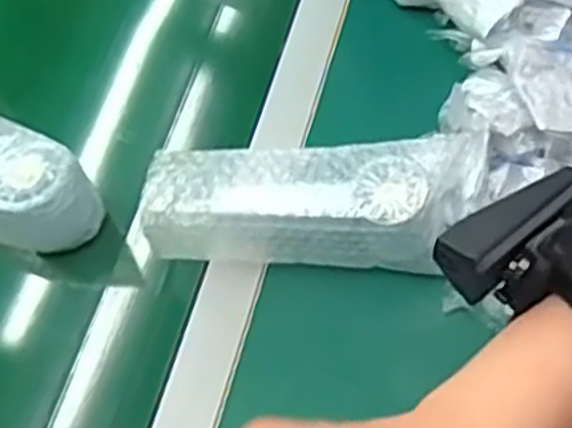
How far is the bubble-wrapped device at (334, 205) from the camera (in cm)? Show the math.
Endpoints: (139, 205), (483, 203)
Real size ≈ 23.8 cm
Apparent size = √((483 - 139)² + (205 - 203)²) = 344 px
Focal length ≈ 820 px
Distance = focal length · real size / apparent size = 820 · 23.8 / 344 = 56.7 cm
